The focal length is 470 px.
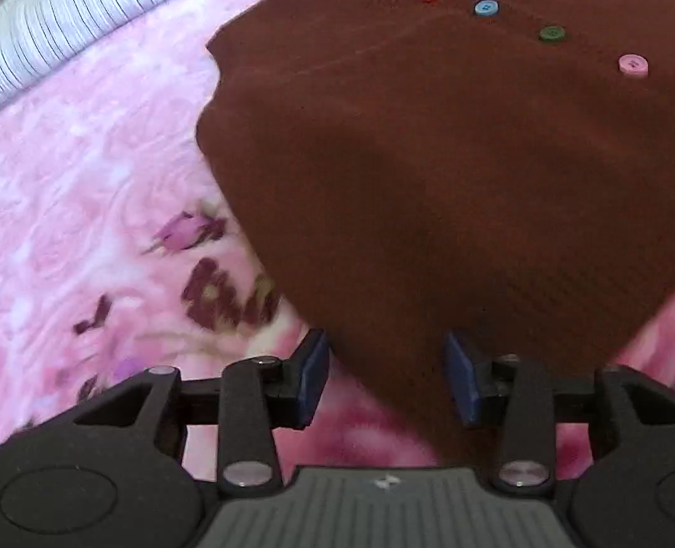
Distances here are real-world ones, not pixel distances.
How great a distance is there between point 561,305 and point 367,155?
0.114 m

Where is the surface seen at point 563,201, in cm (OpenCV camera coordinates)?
(8.9, -2.8, 16.8)

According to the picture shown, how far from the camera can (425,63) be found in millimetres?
259

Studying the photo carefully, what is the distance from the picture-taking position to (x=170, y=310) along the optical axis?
210mm

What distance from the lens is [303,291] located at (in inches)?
7.37

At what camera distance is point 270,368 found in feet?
0.339

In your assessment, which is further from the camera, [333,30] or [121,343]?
[333,30]

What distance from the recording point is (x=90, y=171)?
33.9cm

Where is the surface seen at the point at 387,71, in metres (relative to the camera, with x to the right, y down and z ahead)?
(0.029, -0.123, 0.265)

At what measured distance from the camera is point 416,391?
0.480ft

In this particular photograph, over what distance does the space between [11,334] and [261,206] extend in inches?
7.20

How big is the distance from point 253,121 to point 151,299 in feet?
0.403

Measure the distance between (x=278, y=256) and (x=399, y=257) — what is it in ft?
0.181

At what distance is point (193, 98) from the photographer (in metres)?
0.360

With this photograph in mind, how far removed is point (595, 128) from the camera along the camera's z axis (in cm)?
18.4

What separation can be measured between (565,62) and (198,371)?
0.790 ft

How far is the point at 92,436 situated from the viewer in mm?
67

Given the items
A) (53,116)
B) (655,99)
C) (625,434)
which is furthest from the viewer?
(53,116)

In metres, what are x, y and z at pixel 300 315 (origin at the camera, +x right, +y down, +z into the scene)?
(-0.015, 0.016, 0.183)

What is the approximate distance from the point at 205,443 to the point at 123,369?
6.5 centimetres

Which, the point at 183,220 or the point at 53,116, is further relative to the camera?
the point at 53,116

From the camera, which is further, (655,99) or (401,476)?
(655,99)

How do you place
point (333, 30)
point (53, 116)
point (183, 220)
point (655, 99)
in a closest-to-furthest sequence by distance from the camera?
point (655, 99)
point (183, 220)
point (333, 30)
point (53, 116)
